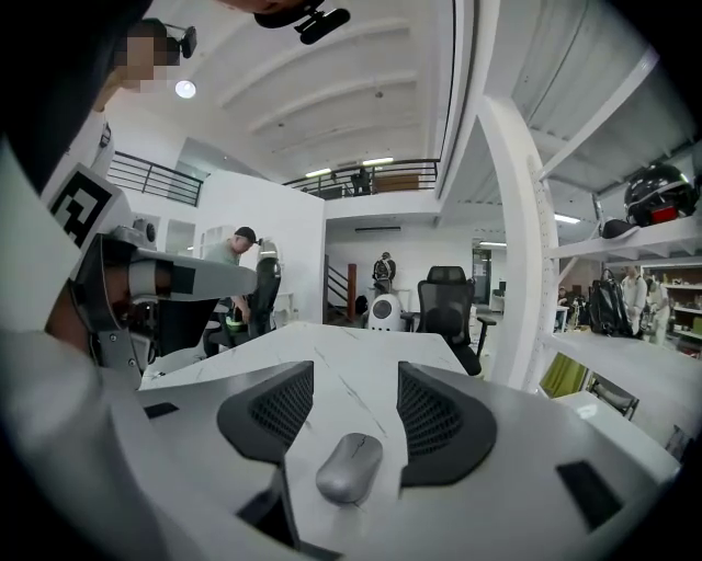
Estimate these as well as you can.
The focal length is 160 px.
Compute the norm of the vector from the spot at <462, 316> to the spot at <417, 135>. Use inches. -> My estimate is 244.3 in.
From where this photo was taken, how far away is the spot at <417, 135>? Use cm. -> It's 429.6 cm away.
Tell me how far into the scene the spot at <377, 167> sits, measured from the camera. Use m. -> Around 3.487 m.
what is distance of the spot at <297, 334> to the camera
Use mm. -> Its depth is about 653 mm.
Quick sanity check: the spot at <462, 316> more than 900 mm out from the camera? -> yes
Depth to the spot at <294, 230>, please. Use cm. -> The camera is 220.6 cm from the spot at <294, 230>.
